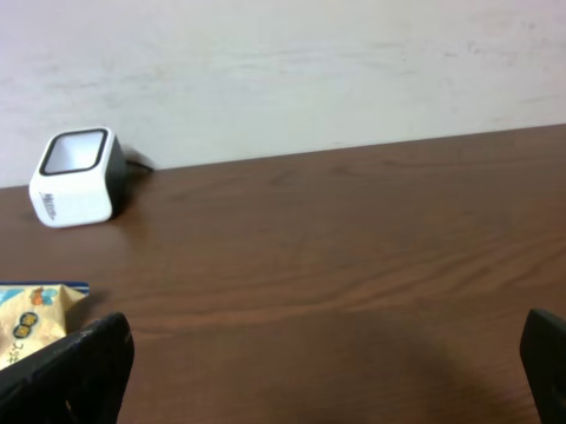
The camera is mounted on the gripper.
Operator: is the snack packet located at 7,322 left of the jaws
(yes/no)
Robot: Yes
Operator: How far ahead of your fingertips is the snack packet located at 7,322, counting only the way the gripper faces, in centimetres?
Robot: 14.7 centimetres from the fingertips.
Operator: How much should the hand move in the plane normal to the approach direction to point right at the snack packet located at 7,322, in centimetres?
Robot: You'd move 23.3 centimetres left and 12.0 centimetres down.
